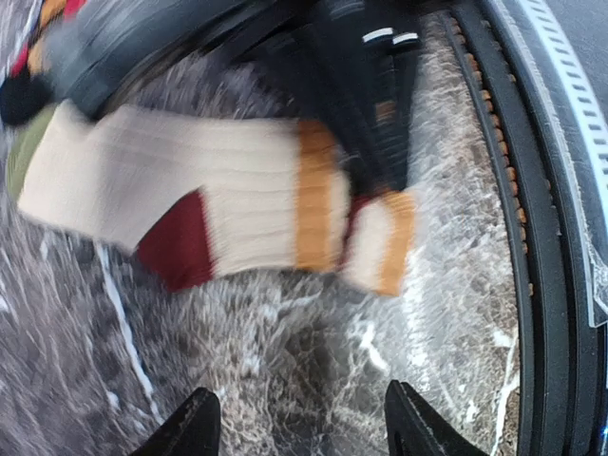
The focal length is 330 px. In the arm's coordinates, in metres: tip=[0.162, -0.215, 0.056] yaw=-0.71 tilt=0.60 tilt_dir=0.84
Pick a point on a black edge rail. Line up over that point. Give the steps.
Black edge rail: pixel (545, 260)
Going straight down, the gripper lands at: (302, 366)
Offset right in the picture ≈ 0.137 m
Offset up in the picture ≈ 0.043 m
Picture right, in the arm's axes = (cos(yaw), sin(yaw)) = (cos(-0.71), sin(-0.71)) = (0.758, -0.652)
Picture up, in the arm's axes = (-sin(yaw), cos(yaw)) = (0.652, 0.758)
Move = offset right × picture right + offset up × picture up = 0.137 × (0.758, -0.652) + 0.043 × (0.652, 0.758) = (0.132, -0.057) m
New position = tip + move = (0.162, -0.215) + (0.132, -0.057) = (0.294, -0.272) m
Distance to move = √(0.132² + (-0.057)²) = 0.144 m
Lined up before moving (within 0.02 m)? 0.144 ≥ 0.02, so no
